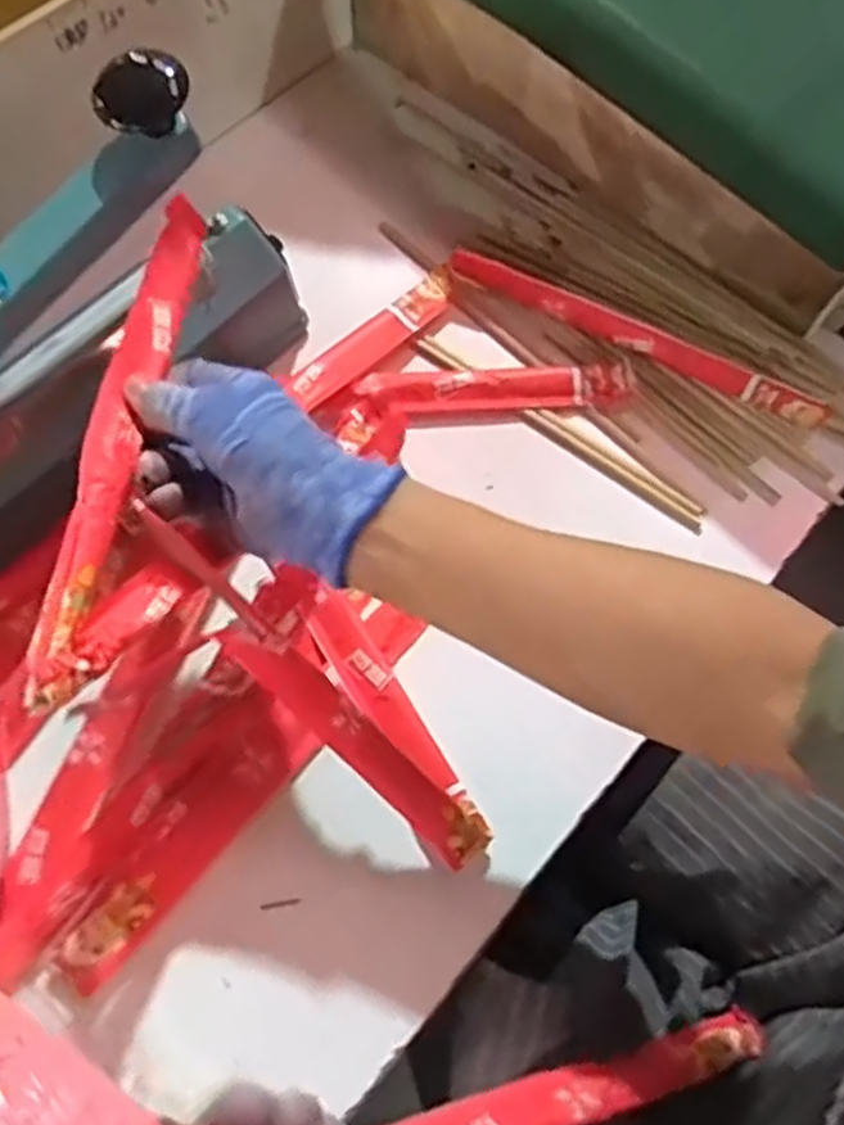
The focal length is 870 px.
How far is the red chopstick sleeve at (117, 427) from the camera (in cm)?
38.3
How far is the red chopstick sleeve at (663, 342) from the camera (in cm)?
56.4
